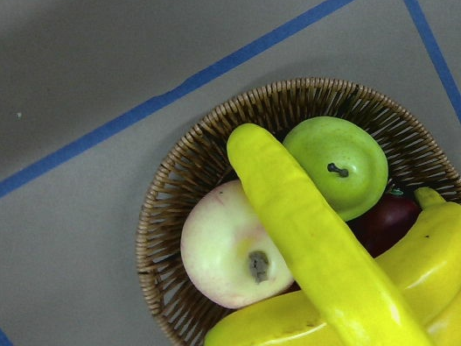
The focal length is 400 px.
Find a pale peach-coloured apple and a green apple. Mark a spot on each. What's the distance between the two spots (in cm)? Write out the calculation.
Pale peach-coloured apple: at (233, 262), depth ≈ 21.2 cm
Green apple: at (342, 158), depth ≈ 22.9 cm
Offset in the image plane ≈ 8.1 cm
Depth offset = 22.9 - 21.2 = 1.7 cm
Distance = sqrt(offset in the image plane^2 + depth offset^2) = sqrt(8.1^2 + 1.7^2) = 8.3 cm
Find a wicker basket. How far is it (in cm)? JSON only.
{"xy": [196, 165], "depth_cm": 25.9}
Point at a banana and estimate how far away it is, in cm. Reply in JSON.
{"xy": [457, 328], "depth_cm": 18.8}
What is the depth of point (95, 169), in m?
0.276
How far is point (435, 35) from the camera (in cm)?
28.5
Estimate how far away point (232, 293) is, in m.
0.214
